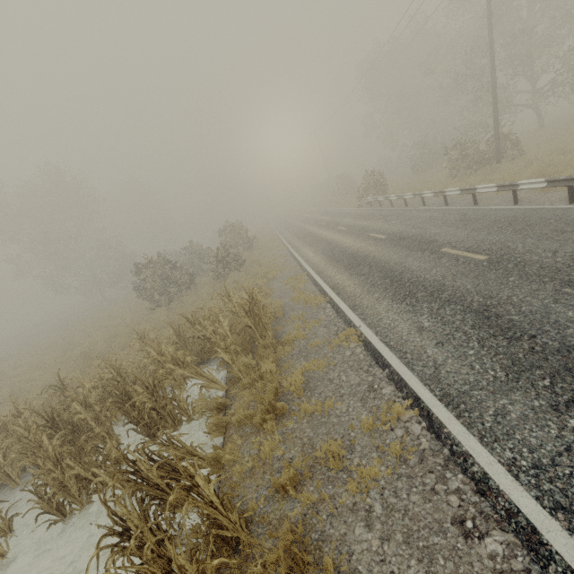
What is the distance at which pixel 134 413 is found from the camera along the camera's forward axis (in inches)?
253

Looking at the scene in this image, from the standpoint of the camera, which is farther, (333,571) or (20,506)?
(20,506)

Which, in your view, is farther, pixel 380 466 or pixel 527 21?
pixel 527 21

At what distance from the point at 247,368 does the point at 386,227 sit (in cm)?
1080

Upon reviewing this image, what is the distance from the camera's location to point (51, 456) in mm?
5641

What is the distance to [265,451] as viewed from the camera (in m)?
4.65

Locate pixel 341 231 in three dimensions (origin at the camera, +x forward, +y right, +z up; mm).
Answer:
(18188, 3439, 3495)

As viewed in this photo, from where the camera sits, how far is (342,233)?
17547mm

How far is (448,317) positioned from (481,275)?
176cm

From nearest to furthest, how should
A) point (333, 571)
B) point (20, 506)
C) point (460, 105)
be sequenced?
point (333, 571) < point (20, 506) < point (460, 105)

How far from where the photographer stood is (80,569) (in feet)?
16.1

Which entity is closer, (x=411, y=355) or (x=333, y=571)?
(x=333, y=571)

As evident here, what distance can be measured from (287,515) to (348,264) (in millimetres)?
9137

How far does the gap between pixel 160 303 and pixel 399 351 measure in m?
19.1

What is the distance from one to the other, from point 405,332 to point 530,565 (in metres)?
3.78

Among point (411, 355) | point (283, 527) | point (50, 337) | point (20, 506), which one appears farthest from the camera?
point (50, 337)

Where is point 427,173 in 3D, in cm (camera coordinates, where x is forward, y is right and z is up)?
(2775, 1357, 1097)

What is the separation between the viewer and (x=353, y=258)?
11930 mm

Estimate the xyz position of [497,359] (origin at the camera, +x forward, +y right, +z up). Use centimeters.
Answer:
(434, 318, -109)

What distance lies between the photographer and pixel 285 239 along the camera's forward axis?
26.4m

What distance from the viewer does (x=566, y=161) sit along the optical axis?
12586 millimetres

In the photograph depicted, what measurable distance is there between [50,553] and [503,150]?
2618cm
